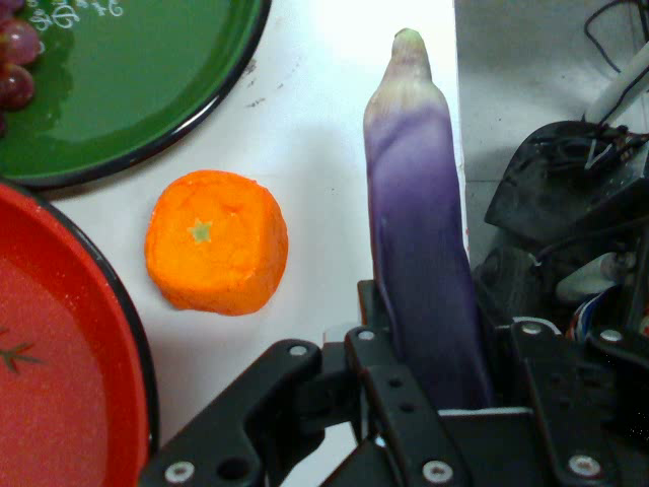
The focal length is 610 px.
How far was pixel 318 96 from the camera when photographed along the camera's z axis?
1.033 feet

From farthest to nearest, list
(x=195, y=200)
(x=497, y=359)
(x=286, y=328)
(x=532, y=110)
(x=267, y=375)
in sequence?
1. (x=532, y=110)
2. (x=286, y=328)
3. (x=195, y=200)
4. (x=497, y=359)
5. (x=267, y=375)

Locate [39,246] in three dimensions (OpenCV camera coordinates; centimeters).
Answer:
(-12.5, 0.1, 27.2)

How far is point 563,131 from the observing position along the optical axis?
28.42 inches

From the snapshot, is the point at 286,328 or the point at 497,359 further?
the point at 286,328

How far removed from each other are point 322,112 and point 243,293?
0.368ft

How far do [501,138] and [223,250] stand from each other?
728 millimetres

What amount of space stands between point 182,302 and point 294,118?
0.364 ft

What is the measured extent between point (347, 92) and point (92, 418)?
197mm

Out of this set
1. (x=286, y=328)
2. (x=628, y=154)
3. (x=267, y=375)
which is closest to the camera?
(x=267, y=375)

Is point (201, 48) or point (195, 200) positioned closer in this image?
point (195, 200)

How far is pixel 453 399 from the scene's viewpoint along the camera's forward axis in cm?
16.0

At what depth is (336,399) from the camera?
0.476 feet

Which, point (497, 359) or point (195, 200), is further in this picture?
point (195, 200)

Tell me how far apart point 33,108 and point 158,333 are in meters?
0.13

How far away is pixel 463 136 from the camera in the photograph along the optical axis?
88.9 cm

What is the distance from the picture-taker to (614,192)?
2.092 ft

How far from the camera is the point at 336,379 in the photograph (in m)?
0.14

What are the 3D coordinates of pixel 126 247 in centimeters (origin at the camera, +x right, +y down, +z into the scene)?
(-9.5, 0.2, 29.3)

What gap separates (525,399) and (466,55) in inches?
34.38

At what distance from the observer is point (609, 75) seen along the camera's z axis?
91.5cm

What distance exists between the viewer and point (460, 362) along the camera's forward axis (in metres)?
0.16

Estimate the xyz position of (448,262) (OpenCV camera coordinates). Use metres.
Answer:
(0.035, 0.005, 0.171)
